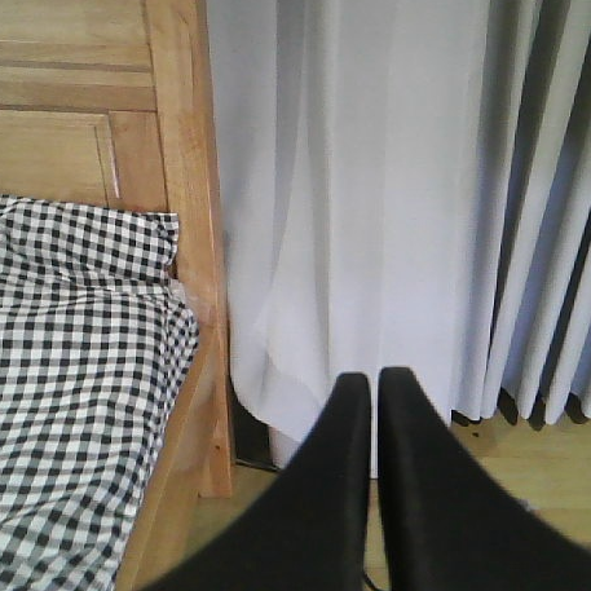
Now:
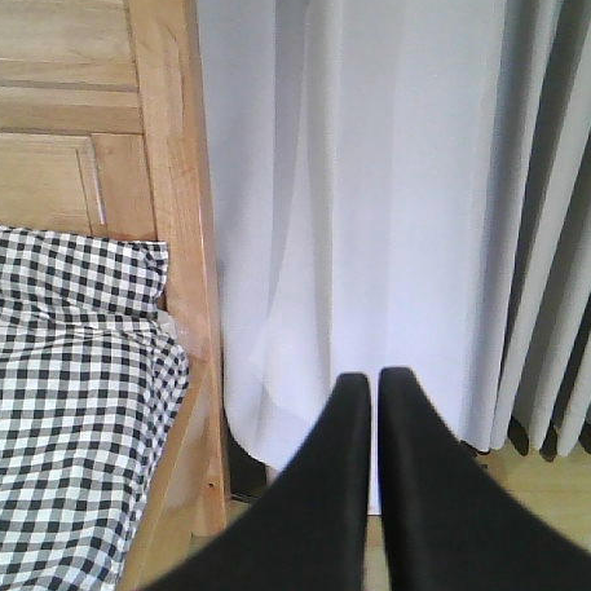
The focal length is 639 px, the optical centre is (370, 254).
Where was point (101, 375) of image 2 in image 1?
[120, 329]
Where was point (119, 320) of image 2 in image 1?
[134, 284]
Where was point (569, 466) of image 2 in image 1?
[556, 434]
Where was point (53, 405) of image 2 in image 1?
[78, 355]
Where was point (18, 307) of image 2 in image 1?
[42, 271]
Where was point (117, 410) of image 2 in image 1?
[135, 360]
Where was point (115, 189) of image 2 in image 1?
[130, 164]
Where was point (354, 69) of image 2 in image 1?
[351, 52]
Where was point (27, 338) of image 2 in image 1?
[52, 297]
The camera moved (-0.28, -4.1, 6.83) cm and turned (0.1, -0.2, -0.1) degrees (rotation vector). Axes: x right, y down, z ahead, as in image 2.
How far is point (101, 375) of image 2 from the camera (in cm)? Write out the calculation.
In image 1: (120, 329)
Lens distortion: small
With the camera's turn undone = (120, 329) rotated by (-0.1, 0.2, 0.1) degrees = (122, 330)
Shift in y = 330 − 375 = -45 px
Pixels from centre = 330 − 254 = 76 px
Depth = (focal length × move down − pixels from centre × move ahead) / shift = (639 × (-4.1) − 76 × 6.83) / (-45) = (-2619.9 − 519.08) / (-45) = -3138.98 / (-45) = 69.8 cm
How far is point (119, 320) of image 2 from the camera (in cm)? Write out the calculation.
In image 1: (134, 284)
Lens distortion: small
With the camera's turn undone = (134, 284) rotated by (-0.1, 0.2, 0.1) degrees = (136, 285)
Shift in y = 285 − 320 = -35 px
Pixels from centre = 285 − 254 = 31 px
Depth = (focal length × move down − pixels from centre × move ahead) / shift = (639 × (-4.1) − 31 × 6.83) / (-35) = (-2619.9 − 211.73) / (-35) = -2831.63 / (-35) = 80.9 cm
